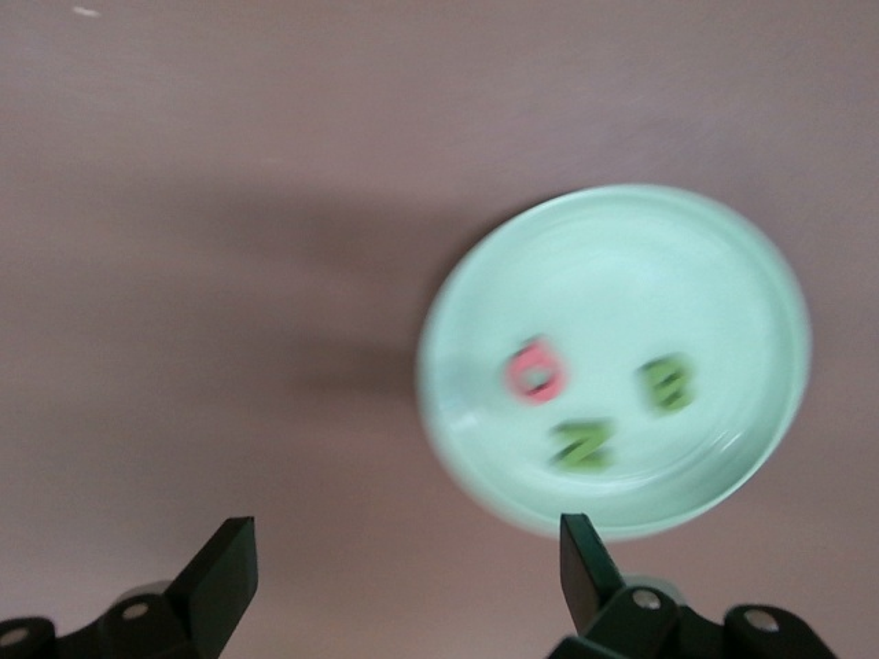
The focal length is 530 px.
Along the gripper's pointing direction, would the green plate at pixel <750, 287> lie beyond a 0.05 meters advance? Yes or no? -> Yes.
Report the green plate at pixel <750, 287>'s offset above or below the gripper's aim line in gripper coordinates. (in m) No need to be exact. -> Up 0.07 meters.
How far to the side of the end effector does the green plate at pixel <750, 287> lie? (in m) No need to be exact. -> Right 0.17 meters.
